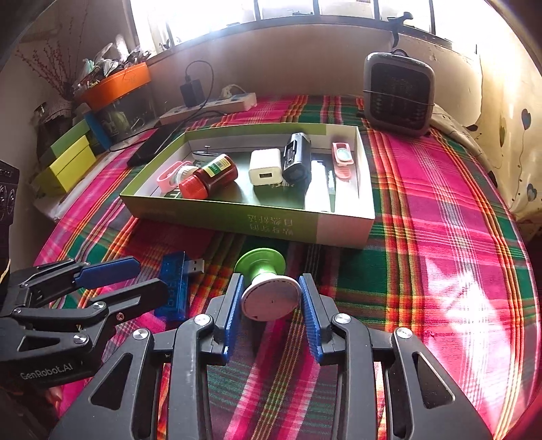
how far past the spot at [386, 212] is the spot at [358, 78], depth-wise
about 19.4 centimeters

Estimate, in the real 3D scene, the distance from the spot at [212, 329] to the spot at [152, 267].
about 12.1 centimeters

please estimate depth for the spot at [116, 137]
about 48.0 centimeters

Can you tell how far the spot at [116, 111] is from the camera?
about 41.8 centimeters

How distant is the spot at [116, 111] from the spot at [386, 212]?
about 69.4 centimeters

